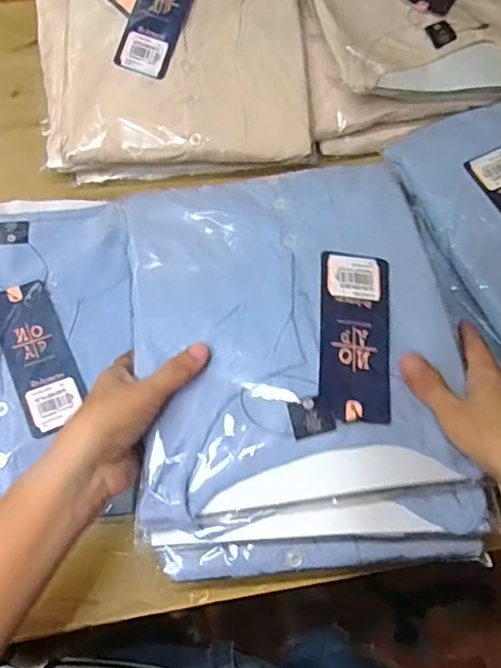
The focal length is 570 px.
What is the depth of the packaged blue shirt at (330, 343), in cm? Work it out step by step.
Endpoints: (315, 168), (315, 570)
Real size ≈ 27.2 cm
Size in the image = 570 - 168 = 402 px
Distance = focal length * real size / size in the image = 570 * 27.2 / 402 = 38.6 cm
